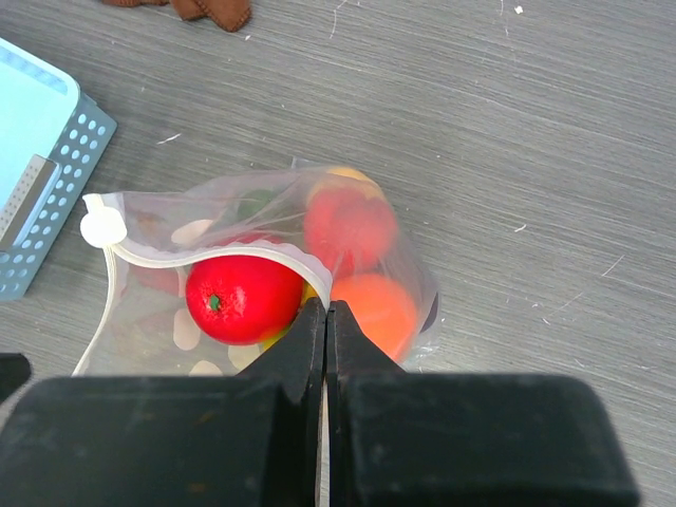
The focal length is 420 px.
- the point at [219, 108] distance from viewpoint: 15.5 inches
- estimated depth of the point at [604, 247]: 15.1 inches
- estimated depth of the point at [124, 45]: 15.7 inches
